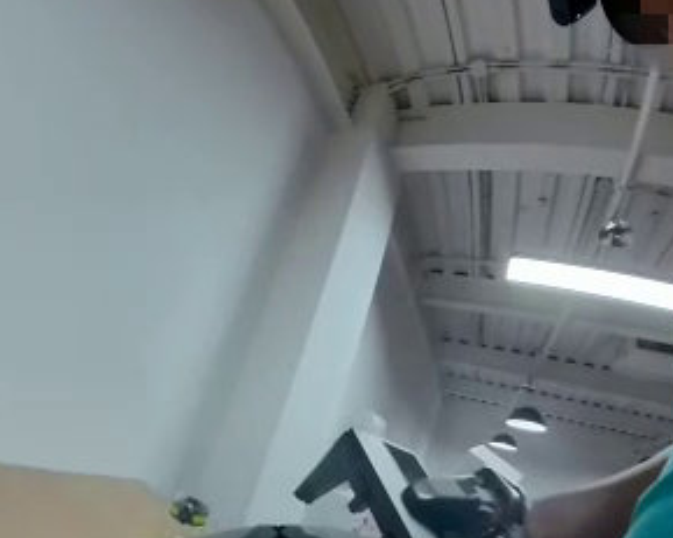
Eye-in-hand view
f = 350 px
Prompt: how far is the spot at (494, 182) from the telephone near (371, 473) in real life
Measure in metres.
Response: Around 2.276 metres.

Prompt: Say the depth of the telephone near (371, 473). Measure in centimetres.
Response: Around 27.8 centimetres.

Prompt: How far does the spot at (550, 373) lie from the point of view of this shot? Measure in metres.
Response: Around 4.019 metres.

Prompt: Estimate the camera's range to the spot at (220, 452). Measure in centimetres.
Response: Around 106.4 centimetres.

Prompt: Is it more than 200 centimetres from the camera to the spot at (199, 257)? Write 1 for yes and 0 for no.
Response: 0

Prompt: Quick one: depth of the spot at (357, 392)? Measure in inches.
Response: Around 93.3 inches.

